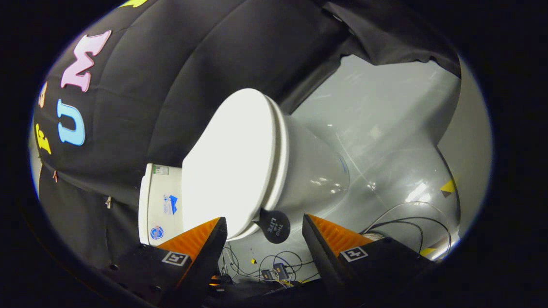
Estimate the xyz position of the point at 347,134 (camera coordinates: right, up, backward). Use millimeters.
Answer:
(249, 76, -493)

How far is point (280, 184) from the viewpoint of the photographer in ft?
0.632

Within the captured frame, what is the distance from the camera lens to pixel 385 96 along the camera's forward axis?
1.295ft

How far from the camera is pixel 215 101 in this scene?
22.64 inches

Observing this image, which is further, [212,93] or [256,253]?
[256,253]

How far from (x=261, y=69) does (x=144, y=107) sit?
50.6 cm

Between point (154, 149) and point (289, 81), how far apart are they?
2.413ft

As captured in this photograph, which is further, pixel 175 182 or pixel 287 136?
pixel 175 182

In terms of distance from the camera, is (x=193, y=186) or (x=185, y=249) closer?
(x=185, y=249)

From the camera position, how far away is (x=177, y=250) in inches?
2.88

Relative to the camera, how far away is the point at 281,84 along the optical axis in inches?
24.25

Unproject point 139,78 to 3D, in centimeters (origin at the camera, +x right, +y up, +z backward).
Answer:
(-48.7, 32.1, -35.6)

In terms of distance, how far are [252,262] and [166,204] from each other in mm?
670

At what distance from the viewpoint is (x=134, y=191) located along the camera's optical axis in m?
0.782

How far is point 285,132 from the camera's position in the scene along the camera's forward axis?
206mm

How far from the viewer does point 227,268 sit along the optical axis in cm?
87.2

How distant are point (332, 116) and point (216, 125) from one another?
41.0 centimetres
